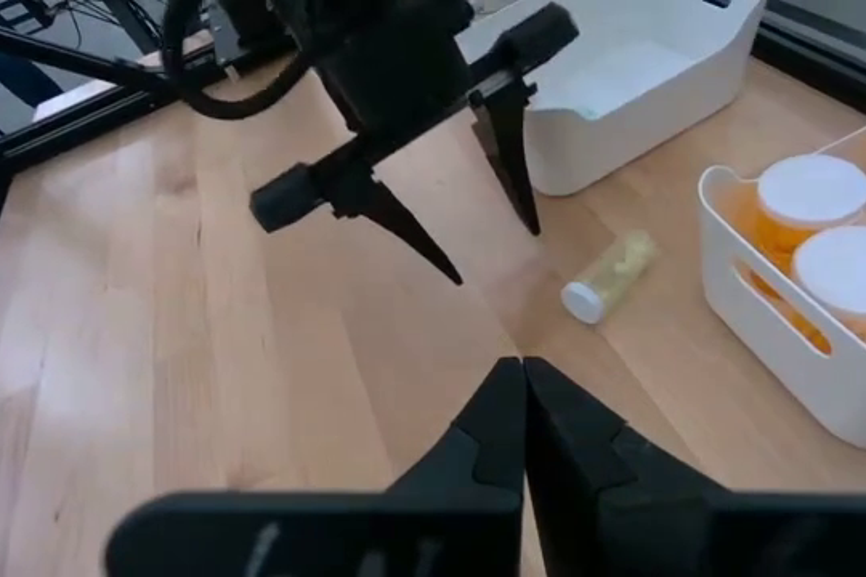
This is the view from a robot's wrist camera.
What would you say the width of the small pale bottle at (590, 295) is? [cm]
2.4 cm
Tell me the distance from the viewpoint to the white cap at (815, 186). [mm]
240 mm
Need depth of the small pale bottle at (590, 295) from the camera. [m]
0.294 m
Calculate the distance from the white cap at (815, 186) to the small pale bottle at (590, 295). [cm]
11.9 cm
